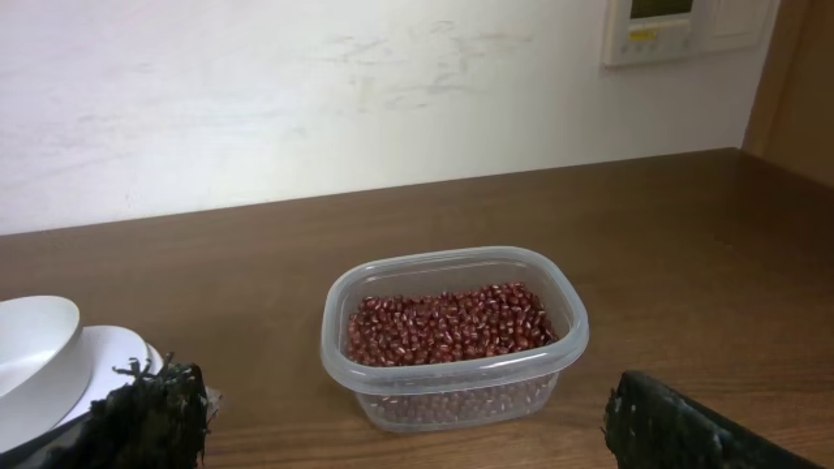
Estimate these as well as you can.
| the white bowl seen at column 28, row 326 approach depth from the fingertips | 0.170 m. |
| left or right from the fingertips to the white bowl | Left. |
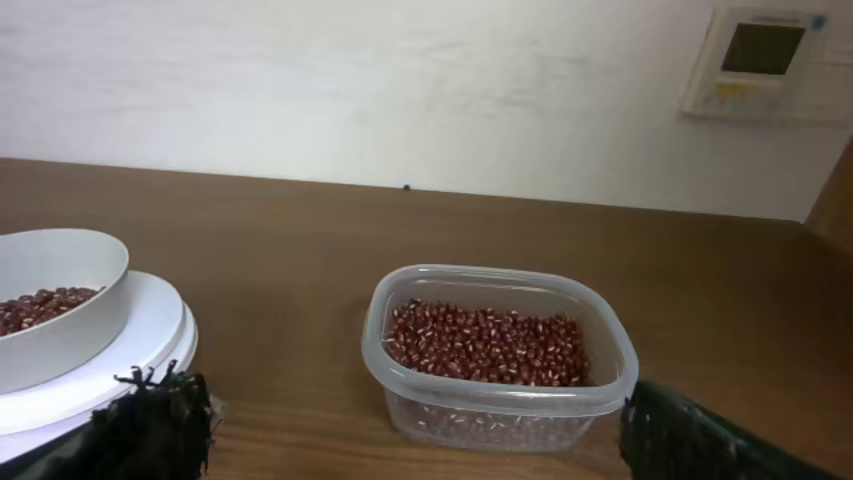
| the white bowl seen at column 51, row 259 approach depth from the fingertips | 0.194 m. |
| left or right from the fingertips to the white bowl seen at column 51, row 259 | Left. |
